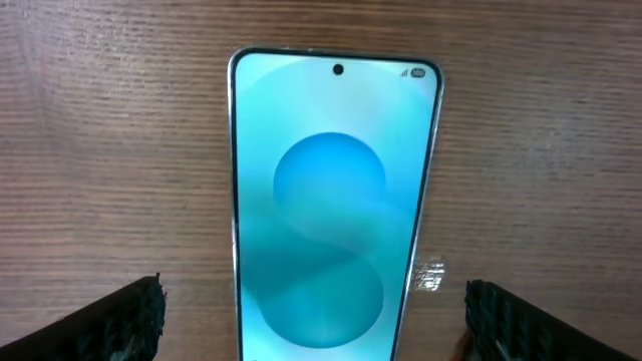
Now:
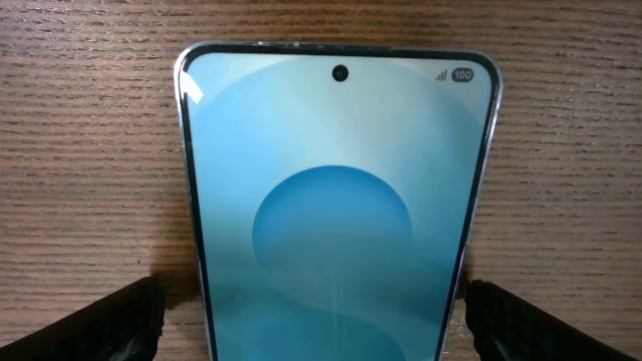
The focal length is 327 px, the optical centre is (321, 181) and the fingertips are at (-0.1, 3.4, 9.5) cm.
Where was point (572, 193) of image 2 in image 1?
[500, 161]
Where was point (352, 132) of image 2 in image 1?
[345, 109]
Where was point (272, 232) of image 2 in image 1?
[288, 181]
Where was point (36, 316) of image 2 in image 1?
[100, 249]
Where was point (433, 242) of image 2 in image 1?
[400, 191]
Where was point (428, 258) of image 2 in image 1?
[397, 203]
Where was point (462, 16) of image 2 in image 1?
[420, 36]
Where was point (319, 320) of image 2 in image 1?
[320, 251]
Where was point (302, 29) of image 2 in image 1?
[313, 40]
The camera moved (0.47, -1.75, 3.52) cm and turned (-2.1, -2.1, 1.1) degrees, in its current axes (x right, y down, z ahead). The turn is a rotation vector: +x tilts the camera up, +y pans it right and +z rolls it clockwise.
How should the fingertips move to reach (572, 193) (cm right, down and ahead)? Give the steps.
Same point in image 1: (500, 161)
Lens distortion: small
Corrected for the turn = (500, 161) rotated by (2.1, 2.1, -1.1) degrees = (516, 145)
Disparity in x = 516 - 572 = -56 px
Pixels from centre = 516 - 321 = 195 px
Depth = (focal length * move right - pixels from centre * move ahead) / disparity = (327 * 0.47 - 195 * 3.52) / (-56) = (153.69 - 686.4) / (-56) = -532.71 / (-56) = 9.5 cm
Right of the camera = (x - centre x) * depth / focal length = (572 - 321) * 9.5 / 327 = 7.3 cm
Down from the camera = (y - centre y) * depth / focal length = (193 - 181) * 9.5 / 327 = 0.3 cm
Offset = (right, down, depth) - fingertips = (7.3, 0.3, 9.5) - (-0.1, 3.4, 9.5) = (7.4, -3.1, 0.0) cm
Is that point where the fingertips would close? no
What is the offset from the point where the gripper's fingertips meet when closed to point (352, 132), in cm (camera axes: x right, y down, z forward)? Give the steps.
Same point in image 1: (345, 109)
Lens distortion: small
Corrected for the turn = (345, 109) rotated by (2.1, 2.1, -1.1) degrees = (356, 95)
Disparity in y = 95 - 132 = -37 px
Pixels from centre = 95 - 181 = -86 px
Depth = (focal length * move down - pixels from centre * move ahead) / disparity = (327 * (-1.75) - (-86) * 3.52) / (-37) = (-572.25 - (-302.72)) / (-37) = -269.53 / (-37) = 7.3 cm
Right of the camera = (x - centre x) * depth / focal length = (352 - 321) * 7.3 / 327 = 0.7 cm
Down from the camera = (y - centre y) * depth / focal length = (132 - 181) * 7.3 / 327 = -1.1 cm
Offset = (right, down, depth) - fingertips = (0.7, -1.1, 7.3) - (-0.1, 3.4, 9.5) = (0.8, -4.5, -2.2) cm
Is that point where the fingertips would close? no
